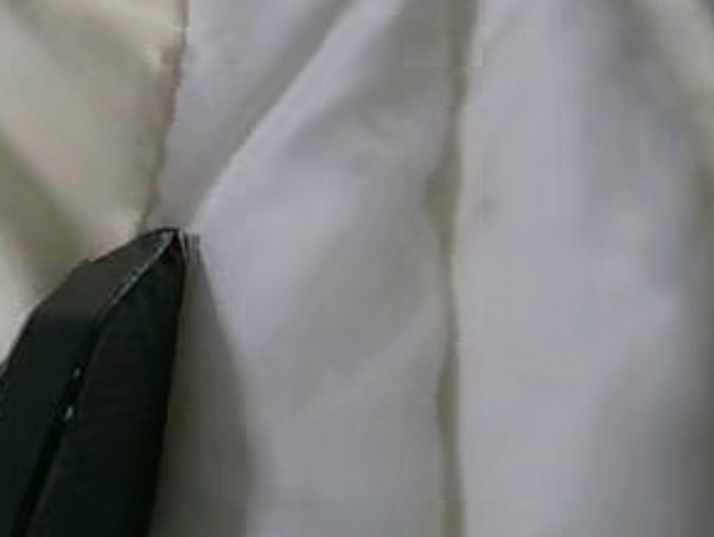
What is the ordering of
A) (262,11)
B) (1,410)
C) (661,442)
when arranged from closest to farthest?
(1,410) < (661,442) < (262,11)

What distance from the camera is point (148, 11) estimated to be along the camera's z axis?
0.130m

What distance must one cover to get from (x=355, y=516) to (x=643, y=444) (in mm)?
29

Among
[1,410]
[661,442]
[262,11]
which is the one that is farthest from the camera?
[262,11]

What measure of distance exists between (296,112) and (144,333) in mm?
36

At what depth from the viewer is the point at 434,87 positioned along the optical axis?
12.4 centimetres

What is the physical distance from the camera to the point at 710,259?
0.381 feet

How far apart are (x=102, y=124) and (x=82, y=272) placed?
0.029m

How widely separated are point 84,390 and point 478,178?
0.189 feet

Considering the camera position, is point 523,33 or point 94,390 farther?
point 523,33

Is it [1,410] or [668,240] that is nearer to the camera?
[1,410]

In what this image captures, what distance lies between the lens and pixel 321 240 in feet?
0.361

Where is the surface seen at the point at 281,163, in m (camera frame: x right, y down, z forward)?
(-0.008, -0.012, 0.114)

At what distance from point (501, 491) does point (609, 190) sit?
0.038m

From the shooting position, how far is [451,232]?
117 mm

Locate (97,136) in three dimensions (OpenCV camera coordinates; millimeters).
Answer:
(-31, -16, 120)

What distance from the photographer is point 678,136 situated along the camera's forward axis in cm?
12.8

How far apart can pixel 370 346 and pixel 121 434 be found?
28 mm

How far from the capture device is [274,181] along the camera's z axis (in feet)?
0.371

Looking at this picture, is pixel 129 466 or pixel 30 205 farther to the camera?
pixel 30 205

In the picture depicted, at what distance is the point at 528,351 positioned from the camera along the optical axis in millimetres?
108

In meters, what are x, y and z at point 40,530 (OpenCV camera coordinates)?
(-0.022, 0.018, 0.073)

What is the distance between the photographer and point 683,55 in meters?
0.168
